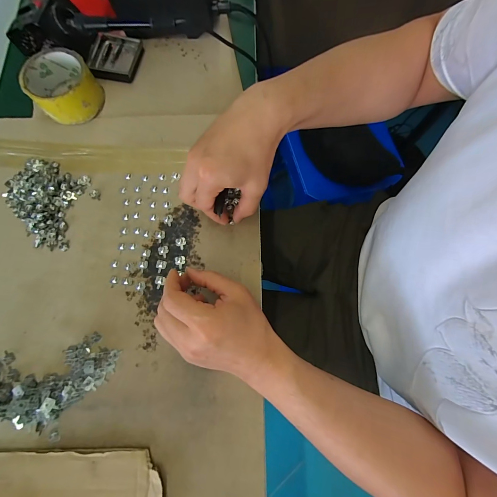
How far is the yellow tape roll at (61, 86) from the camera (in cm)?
37.0
